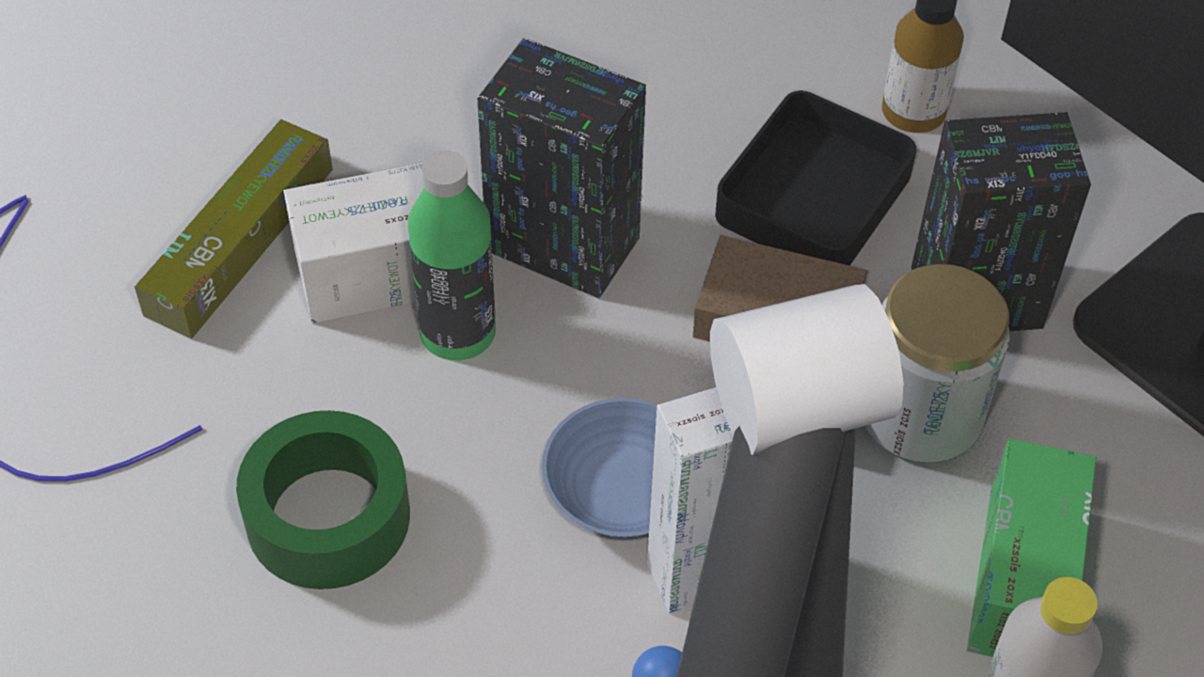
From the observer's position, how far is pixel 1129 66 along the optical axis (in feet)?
4.359

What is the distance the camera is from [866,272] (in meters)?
1.445

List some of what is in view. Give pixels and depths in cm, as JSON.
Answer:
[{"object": "bottle", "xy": [923, 67], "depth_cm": 146.9}]

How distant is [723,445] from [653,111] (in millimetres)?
482

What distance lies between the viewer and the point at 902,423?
1.311 metres

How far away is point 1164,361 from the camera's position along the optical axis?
1.387 metres

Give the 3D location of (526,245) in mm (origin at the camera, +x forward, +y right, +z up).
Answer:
(1420, -56, 68)

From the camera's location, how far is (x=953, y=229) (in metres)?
1.315

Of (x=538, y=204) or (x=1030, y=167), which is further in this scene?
(x=538, y=204)

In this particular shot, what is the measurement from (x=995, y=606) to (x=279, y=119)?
658 mm

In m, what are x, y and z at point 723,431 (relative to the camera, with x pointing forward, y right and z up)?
(1.129, 0.072, -0.054)

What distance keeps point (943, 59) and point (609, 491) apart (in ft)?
1.414

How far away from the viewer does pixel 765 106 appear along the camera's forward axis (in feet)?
5.063

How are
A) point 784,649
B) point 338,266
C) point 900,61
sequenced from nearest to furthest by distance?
point 784,649 < point 338,266 < point 900,61

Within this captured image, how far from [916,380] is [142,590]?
1.744ft

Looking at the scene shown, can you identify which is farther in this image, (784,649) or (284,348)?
(284,348)

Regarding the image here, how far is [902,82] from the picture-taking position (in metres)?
1.492

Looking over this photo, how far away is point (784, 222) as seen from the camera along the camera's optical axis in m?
1.468
